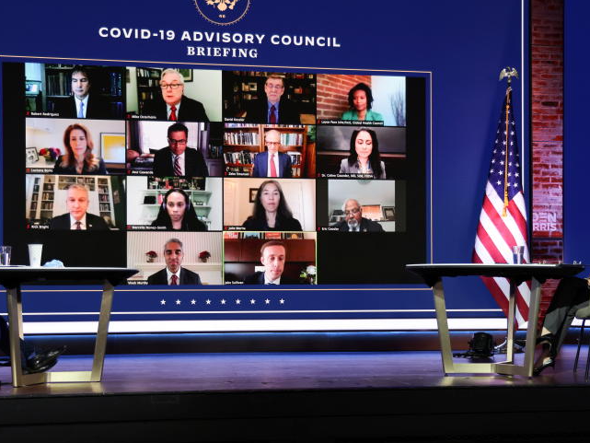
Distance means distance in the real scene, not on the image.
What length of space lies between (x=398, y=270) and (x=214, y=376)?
286 cm

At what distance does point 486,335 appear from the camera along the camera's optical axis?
23.0 feet

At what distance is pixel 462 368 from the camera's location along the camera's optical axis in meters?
5.33

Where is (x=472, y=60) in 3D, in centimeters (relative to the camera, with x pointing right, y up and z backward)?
(161, 146, -796)

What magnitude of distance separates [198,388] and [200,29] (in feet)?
12.9

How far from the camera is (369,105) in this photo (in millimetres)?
7679

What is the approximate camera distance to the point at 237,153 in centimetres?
744

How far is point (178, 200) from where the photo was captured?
24.1 ft

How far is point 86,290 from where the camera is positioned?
7313 millimetres

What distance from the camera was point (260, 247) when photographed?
747 centimetres

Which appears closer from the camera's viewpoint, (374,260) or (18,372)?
(18,372)

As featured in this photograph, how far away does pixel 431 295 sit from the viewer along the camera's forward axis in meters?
7.80

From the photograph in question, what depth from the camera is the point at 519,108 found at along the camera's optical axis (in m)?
8.01

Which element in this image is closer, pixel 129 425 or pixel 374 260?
pixel 129 425

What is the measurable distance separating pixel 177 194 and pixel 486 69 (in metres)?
3.03

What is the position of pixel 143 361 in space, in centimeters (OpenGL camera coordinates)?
(-113, -104, -655)

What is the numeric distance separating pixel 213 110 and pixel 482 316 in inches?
118

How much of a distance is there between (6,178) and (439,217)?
12.1 feet

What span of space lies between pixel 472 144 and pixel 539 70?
102 cm

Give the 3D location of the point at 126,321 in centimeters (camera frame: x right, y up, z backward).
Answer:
(-141, -84, -736)

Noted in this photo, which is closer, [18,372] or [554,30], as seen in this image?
[18,372]
